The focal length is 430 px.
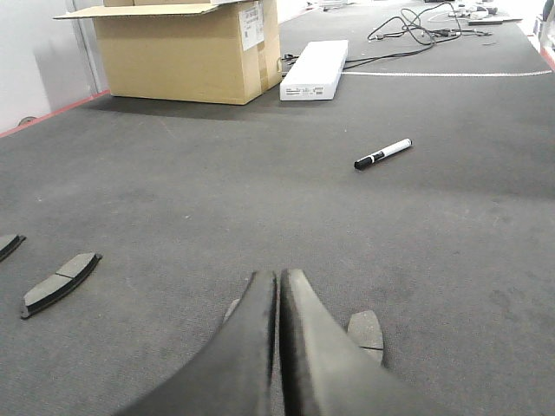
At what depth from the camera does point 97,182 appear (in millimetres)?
777

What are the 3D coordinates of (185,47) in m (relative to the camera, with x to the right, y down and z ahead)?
(-0.243, -0.377, 1.104)

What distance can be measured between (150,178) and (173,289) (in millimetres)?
324

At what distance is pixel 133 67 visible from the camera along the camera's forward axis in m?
1.20

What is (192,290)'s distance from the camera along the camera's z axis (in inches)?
19.65

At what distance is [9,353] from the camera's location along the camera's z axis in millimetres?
437

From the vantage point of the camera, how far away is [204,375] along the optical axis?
0.07m

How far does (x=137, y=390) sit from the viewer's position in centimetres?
38.8

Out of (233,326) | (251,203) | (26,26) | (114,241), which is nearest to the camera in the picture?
(233,326)

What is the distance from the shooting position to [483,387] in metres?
0.36

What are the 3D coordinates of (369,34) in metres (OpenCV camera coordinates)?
(0.402, -0.716, 1.932)

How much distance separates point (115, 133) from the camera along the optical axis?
3.301ft

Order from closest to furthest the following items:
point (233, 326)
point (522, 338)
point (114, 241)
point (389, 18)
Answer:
point (233, 326)
point (522, 338)
point (114, 241)
point (389, 18)

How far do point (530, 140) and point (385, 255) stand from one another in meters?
0.46

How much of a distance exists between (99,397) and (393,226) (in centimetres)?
39.8

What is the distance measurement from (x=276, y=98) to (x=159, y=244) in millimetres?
680

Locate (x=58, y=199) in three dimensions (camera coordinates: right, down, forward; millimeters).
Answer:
(-373, 10, 726)

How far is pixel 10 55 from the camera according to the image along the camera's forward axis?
108.9 cm

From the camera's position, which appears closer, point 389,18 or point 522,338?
point 522,338

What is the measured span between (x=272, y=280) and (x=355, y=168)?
65.2cm

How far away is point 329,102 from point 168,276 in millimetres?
706

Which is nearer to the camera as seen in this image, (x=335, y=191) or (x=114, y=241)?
(x=114, y=241)

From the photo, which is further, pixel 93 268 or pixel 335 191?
pixel 335 191
